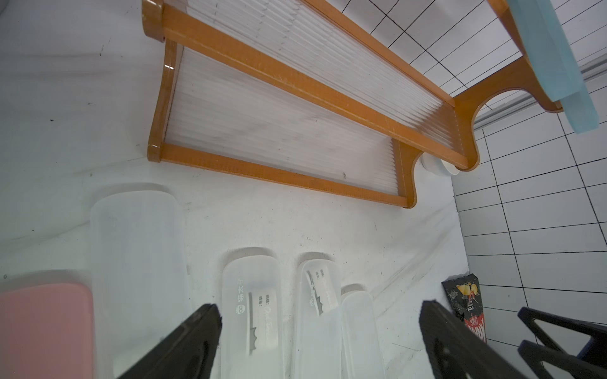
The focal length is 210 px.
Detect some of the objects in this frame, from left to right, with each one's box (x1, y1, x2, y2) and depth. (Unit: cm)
- clear plastic case: [91, 191, 192, 379]; 22.3 cm
- wooden rack: [142, 0, 562, 208]; 14.9 cm
- clear plastic case: [220, 256, 284, 379]; 27.0 cm
- clear plastic case: [291, 259, 341, 379]; 32.0 cm
- clear plastic case: [341, 291, 385, 379]; 35.8 cm
- black snack bag: [442, 274, 487, 343]; 53.3 cm

